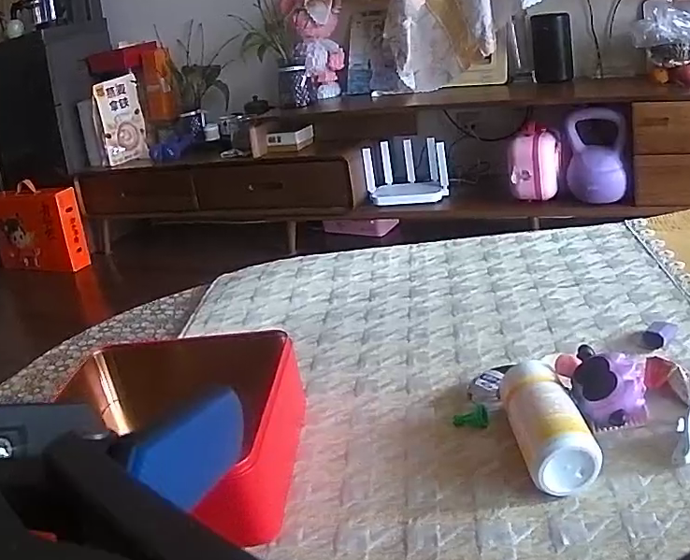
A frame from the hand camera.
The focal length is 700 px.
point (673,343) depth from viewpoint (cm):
54.5
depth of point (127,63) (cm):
254.2
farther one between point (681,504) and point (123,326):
point (123,326)
